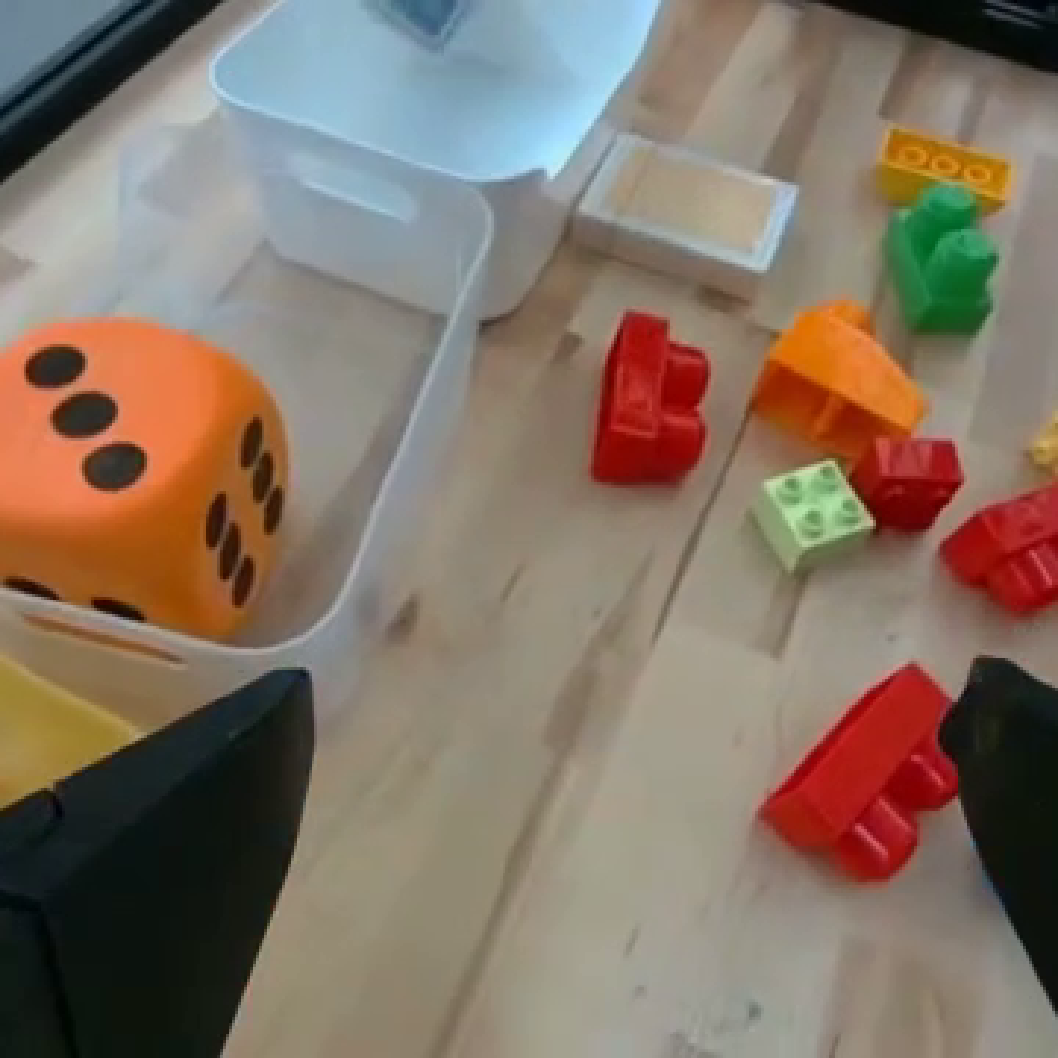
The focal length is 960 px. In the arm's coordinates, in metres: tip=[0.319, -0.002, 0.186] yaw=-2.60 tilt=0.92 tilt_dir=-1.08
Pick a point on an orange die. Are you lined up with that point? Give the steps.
Orange die: pixel (127, 474)
Spot straight below the gripper: (529, 971)
Offset right in the picture ≈ -0.116 m
Offset up in the picture ≈ 0.111 m
Picture right, in the arm's axes = (cos(yaw), sin(yaw)) = (cos(-2.60), sin(-2.60)) = (-0.857, -0.516)
Picture up, in the arm's axes = (-sin(yaw), cos(yaw)) = (0.516, -0.857)
Move = offset right · picture right + offset up · picture up = -0.116 · (-0.857, -0.516) + 0.111 · (0.516, -0.857) = (0.157, -0.035) m
Target = tip + move = (0.319, -0.002) + (0.157, -0.035) = (0.476, -0.037) m
Length of the move = √(0.157² + (-0.035)²) = 0.161 m
Lined up (within 0.02 m)? 0.161 ≥ 0.02, so no
